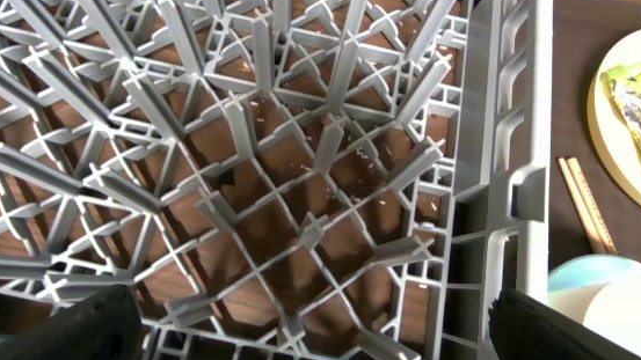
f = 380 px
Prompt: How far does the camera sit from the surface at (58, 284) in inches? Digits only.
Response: 8.7

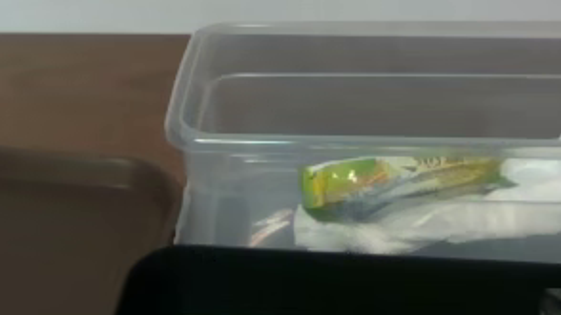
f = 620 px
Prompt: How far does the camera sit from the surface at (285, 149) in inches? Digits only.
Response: 10.5

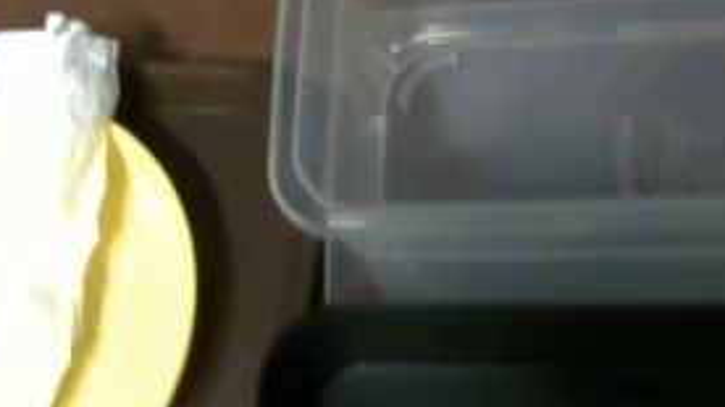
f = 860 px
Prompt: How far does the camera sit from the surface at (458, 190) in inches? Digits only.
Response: 12.6

